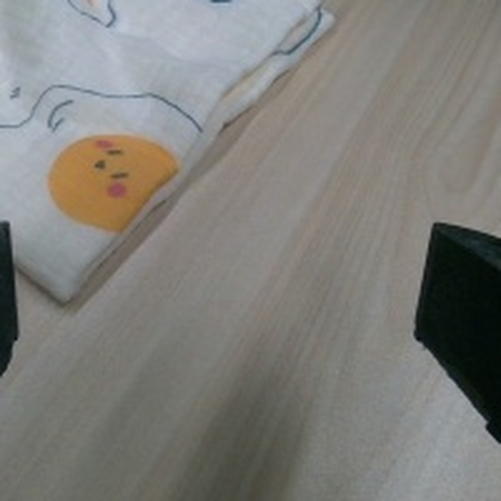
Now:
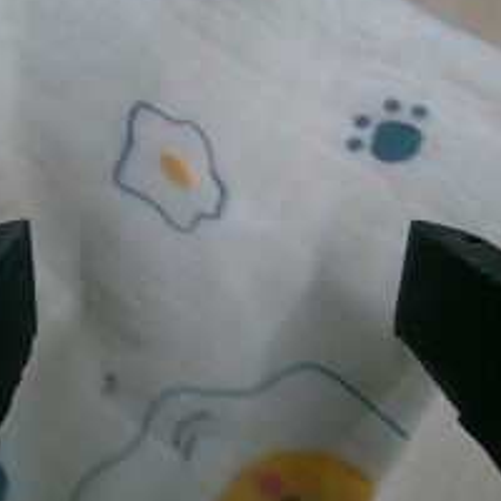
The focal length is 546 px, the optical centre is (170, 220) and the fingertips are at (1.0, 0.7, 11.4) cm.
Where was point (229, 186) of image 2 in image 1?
[118, 14]
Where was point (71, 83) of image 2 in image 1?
out of view
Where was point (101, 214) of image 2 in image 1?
out of view
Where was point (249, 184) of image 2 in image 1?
[130, 12]
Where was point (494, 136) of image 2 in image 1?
out of view
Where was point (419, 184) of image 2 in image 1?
[234, 12]
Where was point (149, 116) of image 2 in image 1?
out of view
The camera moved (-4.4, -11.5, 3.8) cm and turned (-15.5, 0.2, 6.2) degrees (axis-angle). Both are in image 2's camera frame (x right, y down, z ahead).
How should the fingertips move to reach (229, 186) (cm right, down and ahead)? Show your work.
In image 1: (118, 14)
Lens distortion: small
Corrected for the turn = (118, 14) rotated by (15.5, -0.2, -6.2) degrees = (73, -170)
Parallax in y = -170 − 186 = -356 px
Pixels from centre = -170 − 220 = -390 px
Depth = (focal length × move down − pixels from centre × move ahead) / parallax = (546 × (-11.5) − (-390) × 3.8) / (-356) = (-6279 − (-1482)) / (-356) = -4797 / (-356) = 13.5 cm
Right of the camera = (x − centre x) × depth / focal length = (229 − 170) × 13.5 / 546 = 1.5 cm
Down from the camera = (y − centre y) × depth / focal length = (186 − 220) × 13.5 / 546 = -0.8 cm
Offset = (right, down, depth) − fingertips = (1.5, -0.8, 13.5) − (1.0, 0.7, 11.4) = (0.5, -1.5, 2.1) cm
Is that point where the fingertips would close? no
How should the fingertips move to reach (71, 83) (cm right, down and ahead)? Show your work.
In image 1: out of view, so can't triangulate
Estimated depth ≈ 13.5 cm
Right of the camera = (x − centre x) × depth / focal length = (71 − 170) × 13.5 / 546 = -2.4 cm
Down from the camera = (y − centre y) × depth / focal length = (83 − 220) × 13.5 / 546 = -3.4 cm
Offset = (right, down, depth) − fingertips = (-2.4, -3.4, 13.5) − (1.0, 0.7, 11.4) = (-3.4, -4.1, 2.1) cm
Is that point where the fingertips would close? no
